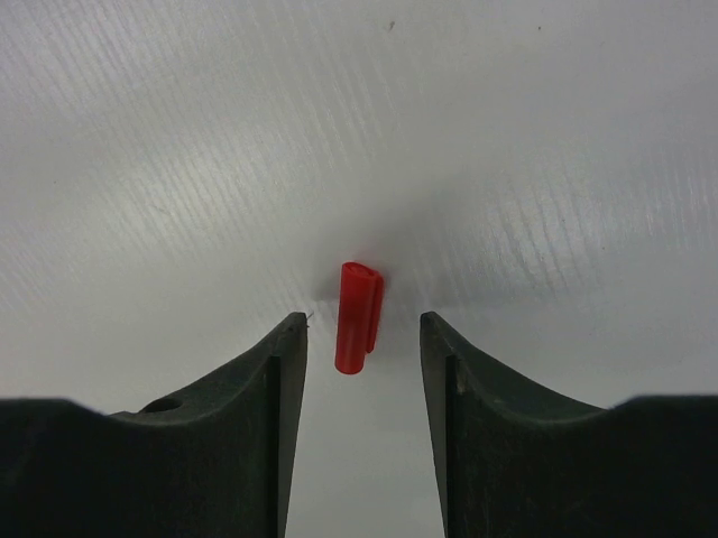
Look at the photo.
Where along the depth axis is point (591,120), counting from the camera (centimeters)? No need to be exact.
13 centimeters

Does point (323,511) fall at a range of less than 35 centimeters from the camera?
yes

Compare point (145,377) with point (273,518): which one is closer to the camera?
point (273,518)

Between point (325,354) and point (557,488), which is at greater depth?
point (325,354)

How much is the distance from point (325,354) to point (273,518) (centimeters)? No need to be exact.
8 centimeters

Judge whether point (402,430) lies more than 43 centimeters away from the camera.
no

